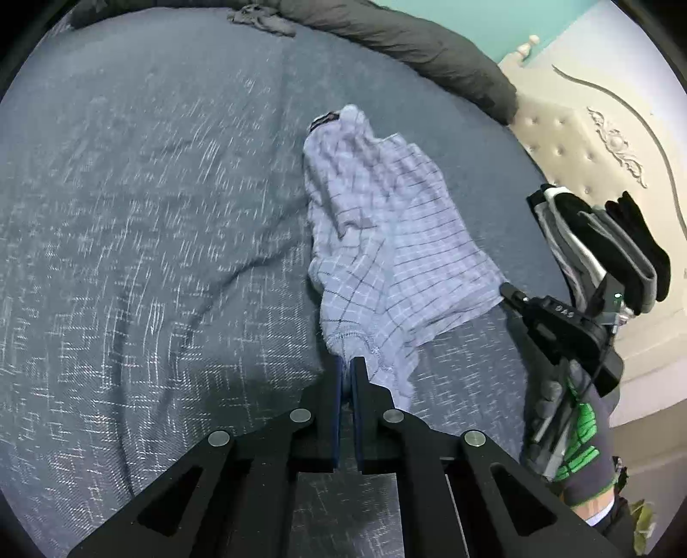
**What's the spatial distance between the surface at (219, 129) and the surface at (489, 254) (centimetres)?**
34.1cm

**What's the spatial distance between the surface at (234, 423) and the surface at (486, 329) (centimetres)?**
24.0cm

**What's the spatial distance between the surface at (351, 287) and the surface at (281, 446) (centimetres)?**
11.7cm

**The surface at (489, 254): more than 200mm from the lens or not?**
yep

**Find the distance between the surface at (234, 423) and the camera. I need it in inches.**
4.6in

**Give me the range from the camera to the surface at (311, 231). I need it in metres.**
0.189m

